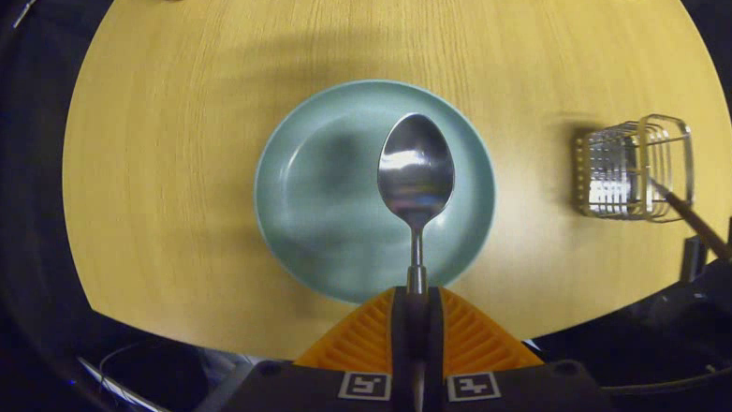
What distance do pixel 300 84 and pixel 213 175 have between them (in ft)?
0.452

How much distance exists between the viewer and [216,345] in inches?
11.99

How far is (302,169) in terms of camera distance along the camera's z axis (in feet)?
0.893

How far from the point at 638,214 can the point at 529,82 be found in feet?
0.637

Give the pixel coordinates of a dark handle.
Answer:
[692, 217]

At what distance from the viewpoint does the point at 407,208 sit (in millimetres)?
155

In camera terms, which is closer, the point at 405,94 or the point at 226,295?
the point at 405,94

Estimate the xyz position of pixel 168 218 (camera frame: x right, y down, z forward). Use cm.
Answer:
(-22.7, 2.4, 29.8)

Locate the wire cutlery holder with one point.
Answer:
[636, 169]

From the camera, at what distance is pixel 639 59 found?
243 mm

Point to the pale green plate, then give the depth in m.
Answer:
(313, 198), 0.275 m

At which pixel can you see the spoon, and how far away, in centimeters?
(416,175), 15.5 centimeters

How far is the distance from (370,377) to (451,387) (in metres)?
0.022

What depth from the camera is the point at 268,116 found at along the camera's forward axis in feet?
0.929

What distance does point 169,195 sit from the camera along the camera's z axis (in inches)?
11.64

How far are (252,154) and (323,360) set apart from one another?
24.7 centimetres

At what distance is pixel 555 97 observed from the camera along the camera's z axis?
26.4 cm

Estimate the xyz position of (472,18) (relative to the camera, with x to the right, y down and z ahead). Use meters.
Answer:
(0.109, -0.238, 0.264)

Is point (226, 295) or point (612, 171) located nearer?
point (612, 171)

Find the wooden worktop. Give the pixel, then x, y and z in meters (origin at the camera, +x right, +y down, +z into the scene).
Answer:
(191, 105), at (-0.203, -0.119, 0.288)

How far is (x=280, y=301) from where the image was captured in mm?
293
